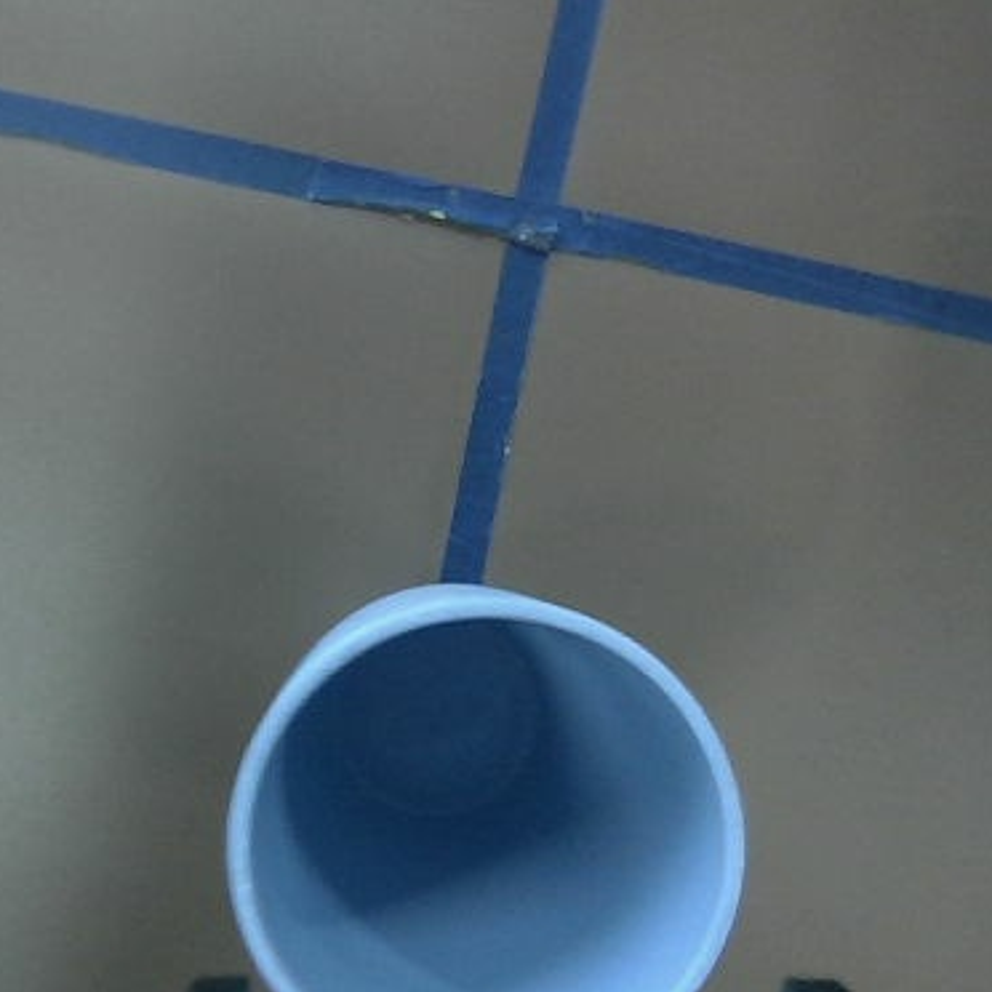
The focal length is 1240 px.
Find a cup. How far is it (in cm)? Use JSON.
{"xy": [489, 830], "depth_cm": 28.2}
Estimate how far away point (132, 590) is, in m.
0.285
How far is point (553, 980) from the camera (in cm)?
21.6
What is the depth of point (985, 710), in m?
0.300
